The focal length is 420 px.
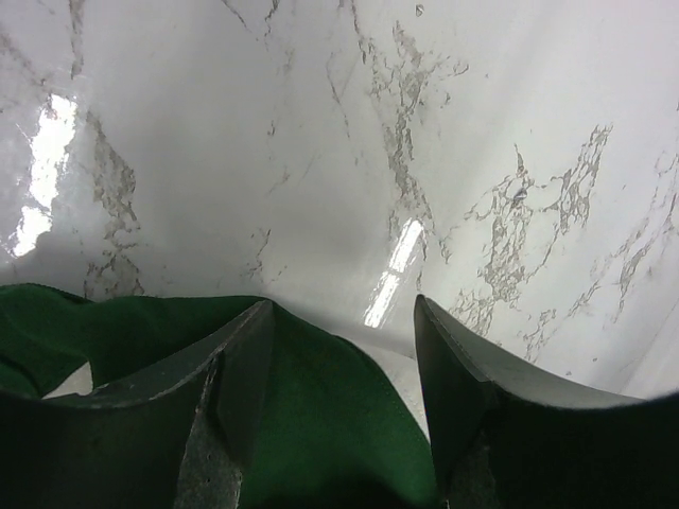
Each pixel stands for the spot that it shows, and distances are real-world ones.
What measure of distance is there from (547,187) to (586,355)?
0.127 meters

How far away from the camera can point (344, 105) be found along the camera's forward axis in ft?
0.447

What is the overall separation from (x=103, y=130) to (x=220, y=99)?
3.3cm

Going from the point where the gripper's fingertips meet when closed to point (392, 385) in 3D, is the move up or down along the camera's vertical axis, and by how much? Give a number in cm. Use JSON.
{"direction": "down", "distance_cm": 3.8}

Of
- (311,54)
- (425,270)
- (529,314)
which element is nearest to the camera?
(311,54)

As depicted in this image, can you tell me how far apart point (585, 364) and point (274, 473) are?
20.1 centimetres

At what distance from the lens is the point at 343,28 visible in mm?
127

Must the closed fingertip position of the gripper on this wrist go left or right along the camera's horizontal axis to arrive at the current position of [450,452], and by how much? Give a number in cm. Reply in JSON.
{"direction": "right", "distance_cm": 2.6}

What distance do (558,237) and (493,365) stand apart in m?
0.142

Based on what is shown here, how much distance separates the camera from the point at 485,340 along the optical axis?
101 millimetres

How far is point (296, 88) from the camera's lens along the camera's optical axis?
12.8 centimetres

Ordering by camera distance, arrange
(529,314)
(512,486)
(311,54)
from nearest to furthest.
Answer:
(512,486) < (311,54) < (529,314)

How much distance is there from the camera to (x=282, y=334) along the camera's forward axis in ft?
0.505

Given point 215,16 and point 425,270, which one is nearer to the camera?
point 215,16

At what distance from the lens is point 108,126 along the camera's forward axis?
113 millimetres

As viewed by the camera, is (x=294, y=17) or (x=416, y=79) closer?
(x=294, y=17)

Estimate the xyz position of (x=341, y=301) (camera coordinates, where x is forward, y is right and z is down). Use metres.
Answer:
(0.166, -0.002, 0.018)

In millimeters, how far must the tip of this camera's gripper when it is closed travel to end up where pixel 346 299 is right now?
17

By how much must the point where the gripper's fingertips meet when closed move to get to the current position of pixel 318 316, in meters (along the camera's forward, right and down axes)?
(0.015, -0.009, 0.005)

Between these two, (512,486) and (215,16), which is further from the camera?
(215,16)

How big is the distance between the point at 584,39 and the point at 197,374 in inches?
7.31

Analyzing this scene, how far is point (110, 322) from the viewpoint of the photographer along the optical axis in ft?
0.405

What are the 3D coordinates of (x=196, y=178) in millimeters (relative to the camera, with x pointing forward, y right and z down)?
(127, -46, -24)

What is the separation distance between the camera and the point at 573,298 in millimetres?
227

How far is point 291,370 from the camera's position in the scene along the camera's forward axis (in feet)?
0.517

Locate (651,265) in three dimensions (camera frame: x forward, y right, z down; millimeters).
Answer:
(246, 183, 6)

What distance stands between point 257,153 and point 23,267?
75 millimetres
